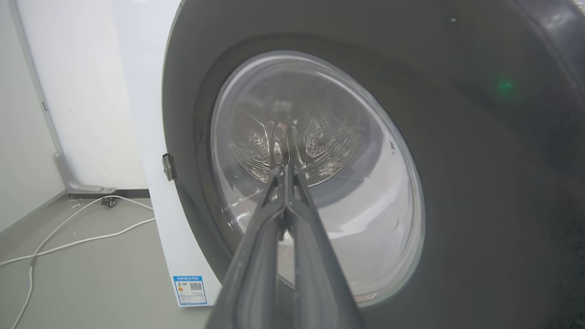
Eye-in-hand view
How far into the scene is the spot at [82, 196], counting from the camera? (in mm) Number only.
1050

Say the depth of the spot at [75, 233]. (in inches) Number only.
34.1

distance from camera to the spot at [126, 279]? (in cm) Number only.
68.9

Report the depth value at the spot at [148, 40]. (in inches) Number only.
13.6

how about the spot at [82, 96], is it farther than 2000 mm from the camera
No

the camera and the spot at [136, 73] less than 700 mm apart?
Yes

